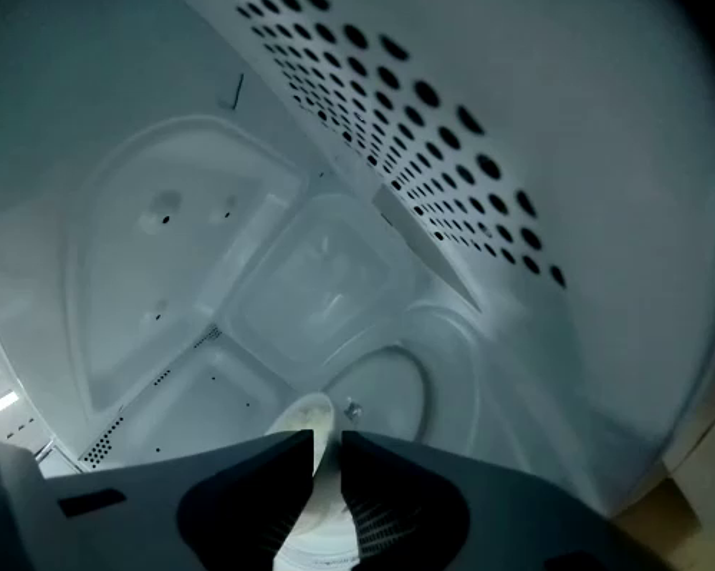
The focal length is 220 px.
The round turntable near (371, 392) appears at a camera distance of 19 cm.
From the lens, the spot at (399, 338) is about 23 cm away.
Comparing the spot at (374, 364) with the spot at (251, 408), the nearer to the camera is the spot at (374, 364).
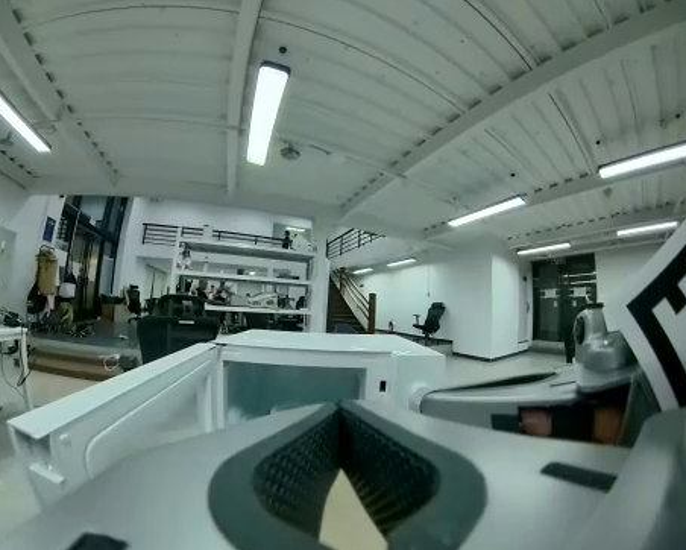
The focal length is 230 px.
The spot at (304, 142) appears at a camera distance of 226 cm.
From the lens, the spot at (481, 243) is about 486 cm away.
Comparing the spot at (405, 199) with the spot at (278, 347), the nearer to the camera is the spot at (278, 347).
